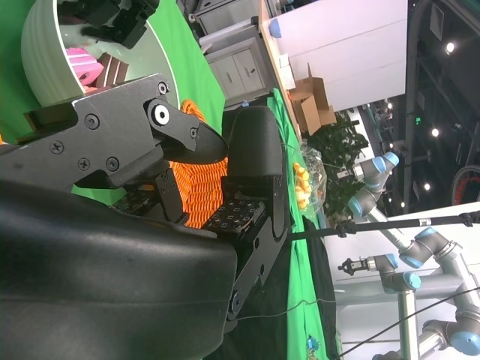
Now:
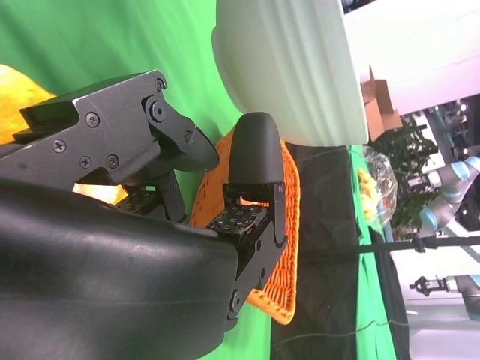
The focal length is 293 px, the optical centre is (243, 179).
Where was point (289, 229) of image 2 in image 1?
hidden
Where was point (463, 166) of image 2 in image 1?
[381, 160]
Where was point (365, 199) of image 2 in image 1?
[299, 191]
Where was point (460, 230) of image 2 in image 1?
[380, 216]
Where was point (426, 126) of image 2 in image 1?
[359, 122]
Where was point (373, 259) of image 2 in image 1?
[305, 245]
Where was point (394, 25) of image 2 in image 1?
[330, 27]
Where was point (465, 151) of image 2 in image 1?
[391, 145]
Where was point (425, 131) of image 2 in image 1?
[358, 126]
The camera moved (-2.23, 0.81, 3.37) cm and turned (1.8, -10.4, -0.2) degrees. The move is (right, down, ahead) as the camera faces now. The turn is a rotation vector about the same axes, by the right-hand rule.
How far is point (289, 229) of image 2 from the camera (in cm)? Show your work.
In image 1: hidden, so can't triangulate
Estimated depth ≈ 48.9 cm
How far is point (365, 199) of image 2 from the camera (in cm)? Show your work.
In image 1: (299, 191)
Lens distortion: small
Without the rotation = (299, 191) rotated by (-1.8, 10.4, 0.2) degrees = (357, 201)
Disparity in x = 357 − 365 = -8 px, too small to triangulate
Estimated depth ≈ 112.1 cm
